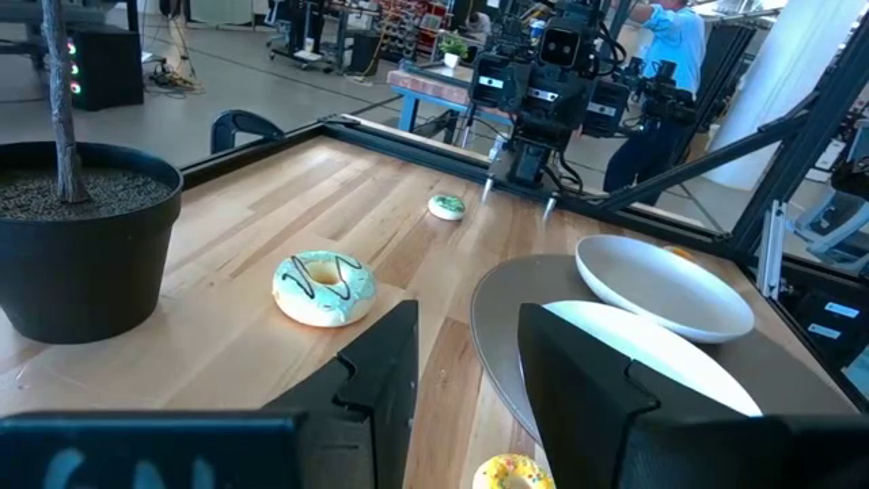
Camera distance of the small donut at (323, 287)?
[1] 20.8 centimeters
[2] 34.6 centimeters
2

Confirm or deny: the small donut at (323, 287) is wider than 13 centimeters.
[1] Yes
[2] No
2

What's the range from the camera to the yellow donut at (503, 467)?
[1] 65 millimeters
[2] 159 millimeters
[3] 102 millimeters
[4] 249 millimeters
4

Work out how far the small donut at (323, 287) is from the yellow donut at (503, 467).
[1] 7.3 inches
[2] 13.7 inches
1

